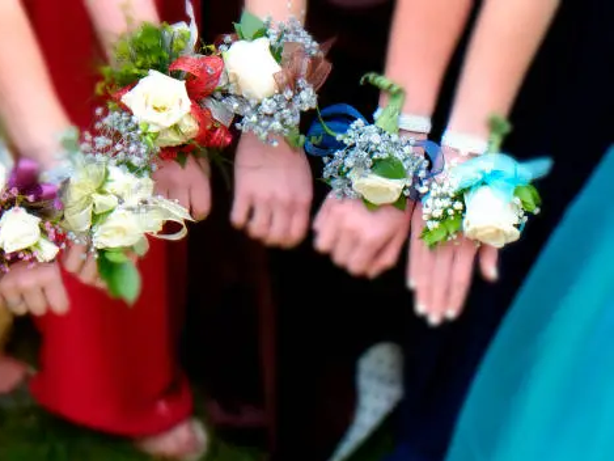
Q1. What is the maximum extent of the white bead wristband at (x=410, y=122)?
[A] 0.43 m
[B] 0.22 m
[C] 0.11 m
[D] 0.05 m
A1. [D]

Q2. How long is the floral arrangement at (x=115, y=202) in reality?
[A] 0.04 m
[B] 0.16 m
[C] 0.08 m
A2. [B]

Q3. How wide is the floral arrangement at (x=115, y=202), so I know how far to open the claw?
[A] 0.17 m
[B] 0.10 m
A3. [B]

